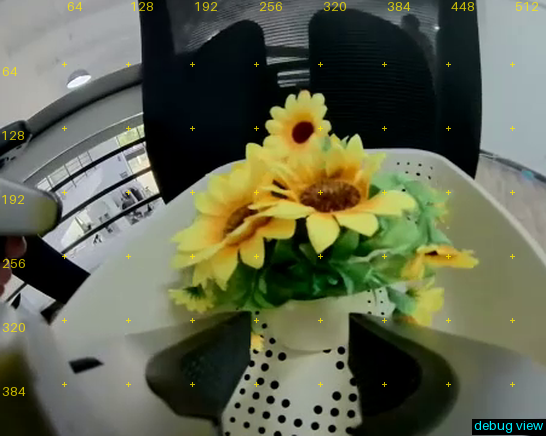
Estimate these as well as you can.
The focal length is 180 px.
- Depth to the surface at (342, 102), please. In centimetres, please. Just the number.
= 16.7
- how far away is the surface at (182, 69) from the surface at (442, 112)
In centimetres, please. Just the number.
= 31.8
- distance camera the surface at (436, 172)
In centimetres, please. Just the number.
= 12.8
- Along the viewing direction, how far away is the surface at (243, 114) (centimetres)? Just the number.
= 20.8
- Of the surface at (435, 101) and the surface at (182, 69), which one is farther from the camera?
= surface at (182, 69)
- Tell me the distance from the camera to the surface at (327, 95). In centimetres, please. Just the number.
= 17.0
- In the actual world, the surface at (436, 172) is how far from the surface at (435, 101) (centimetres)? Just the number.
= 8.1
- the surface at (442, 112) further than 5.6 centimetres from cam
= Yes.
